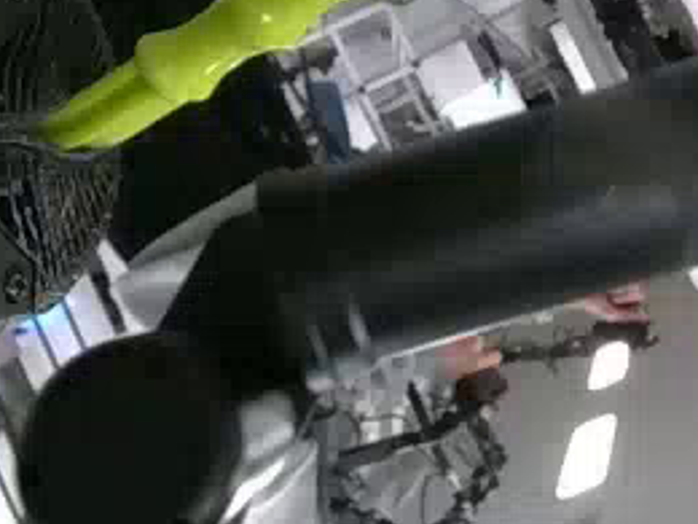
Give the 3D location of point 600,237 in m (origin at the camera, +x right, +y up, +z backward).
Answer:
(0.085, 0.008, -0.350)

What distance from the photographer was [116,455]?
357 mm

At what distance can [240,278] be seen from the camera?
0.370 m

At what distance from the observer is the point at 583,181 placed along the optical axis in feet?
1.143

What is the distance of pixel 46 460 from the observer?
361 mm

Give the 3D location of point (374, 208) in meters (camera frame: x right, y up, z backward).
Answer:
(0.009, 0.019, -0.362)

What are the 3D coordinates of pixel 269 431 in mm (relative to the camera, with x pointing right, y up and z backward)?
(-25, -56, -370)

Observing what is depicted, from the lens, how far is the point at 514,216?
351 mm

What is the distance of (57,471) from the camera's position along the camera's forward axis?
1.177 feet

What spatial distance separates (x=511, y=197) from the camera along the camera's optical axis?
352mm

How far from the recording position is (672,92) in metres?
0.355

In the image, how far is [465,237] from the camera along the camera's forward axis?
0.354 metres
